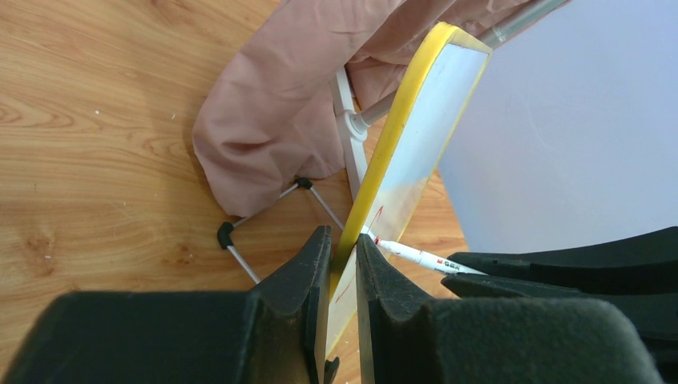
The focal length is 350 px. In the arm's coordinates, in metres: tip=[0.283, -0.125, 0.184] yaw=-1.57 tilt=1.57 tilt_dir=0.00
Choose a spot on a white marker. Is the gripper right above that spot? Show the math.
White marker: pixel (432, 262)
Where the gripper would land: (343, 238)
Offset right in the picture ≈ 0.085 m
Offset up in the picture ≈ 0.026 m (measured in the arm's xy plane; from this camera angle, the point appears below the landing spot)
Picture right, in the arm's axes = (cos(yaw), sin(yaw)) = (cos(-1.57), sin(-1.57)) = (0.001, -1.000)
Picture up, in the arm's axes = (-sin(yaw), cos(yaw)) = (1.000, 0.001)
Move = offset right * picture right + offset up * picture up = 0.085 * (0.001, -1.000) + 0.026 * (1.000, 0.001) = (0.026, -0.085) m
Target = tip + move = (0.283, -0.125) + (0.026, -0.085) = (0.309, -0.210) m
Length of the move = sqrt(0.026^2 + (-0.085)^2) = 0.089 m
Lined up (within 0.02 m)? 0.089 >= 0.02, so no
